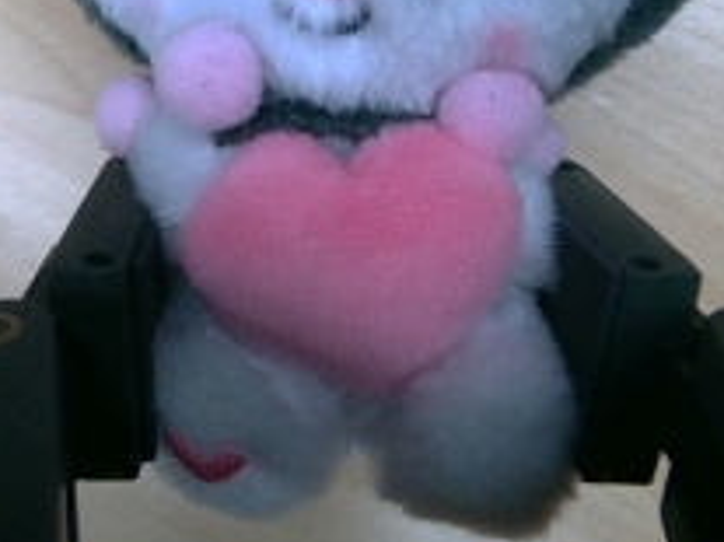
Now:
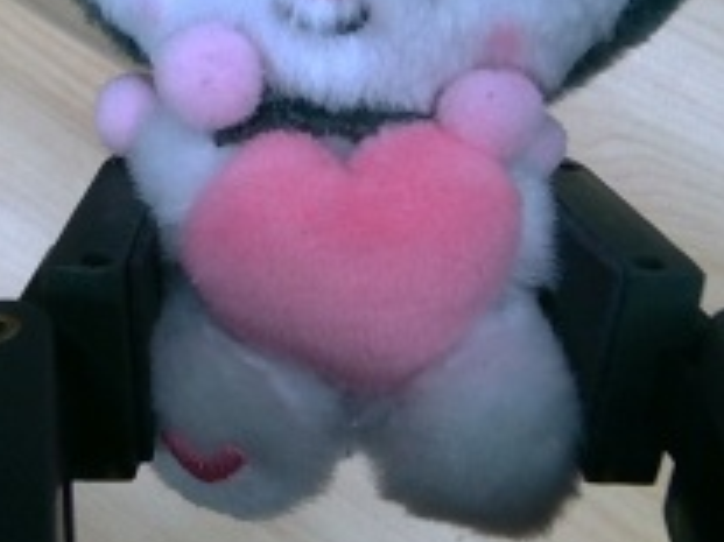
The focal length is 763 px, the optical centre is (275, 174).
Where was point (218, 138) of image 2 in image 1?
moved
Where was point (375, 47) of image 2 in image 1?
moved
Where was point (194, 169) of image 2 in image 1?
moved
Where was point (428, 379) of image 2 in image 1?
moved
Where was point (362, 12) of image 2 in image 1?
moved
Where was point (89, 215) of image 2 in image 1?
on the gripper
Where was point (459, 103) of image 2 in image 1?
moved
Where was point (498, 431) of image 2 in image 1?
moved
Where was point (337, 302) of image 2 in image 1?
moved
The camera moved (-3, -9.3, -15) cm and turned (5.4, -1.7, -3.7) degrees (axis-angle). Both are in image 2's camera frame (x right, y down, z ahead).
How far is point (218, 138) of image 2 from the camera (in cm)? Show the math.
Same point in image 1: it moved, so can't triangulate
Depth by eye ≈ 8.2 cm
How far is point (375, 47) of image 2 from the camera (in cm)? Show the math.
Same point in image 1: it moved, so can't triangulate
Depth by eye ≈ 7.7 cm
